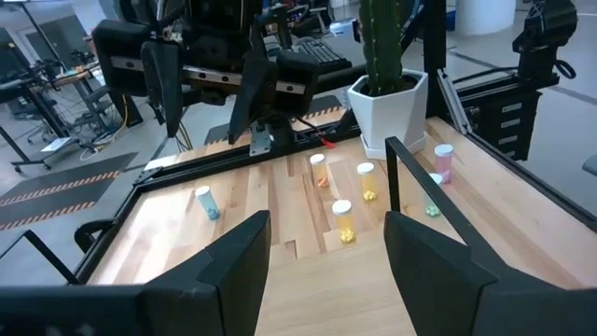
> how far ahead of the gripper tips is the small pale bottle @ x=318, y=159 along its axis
417 millimetres ahead.
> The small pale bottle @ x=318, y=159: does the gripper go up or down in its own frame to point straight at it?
The gripper should go down.
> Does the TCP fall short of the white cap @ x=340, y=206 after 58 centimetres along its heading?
no
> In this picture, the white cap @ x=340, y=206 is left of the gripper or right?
Right, no doubt.
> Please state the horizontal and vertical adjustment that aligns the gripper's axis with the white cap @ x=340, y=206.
The gripper should go 43 millimetres right and 133 millimetres down.
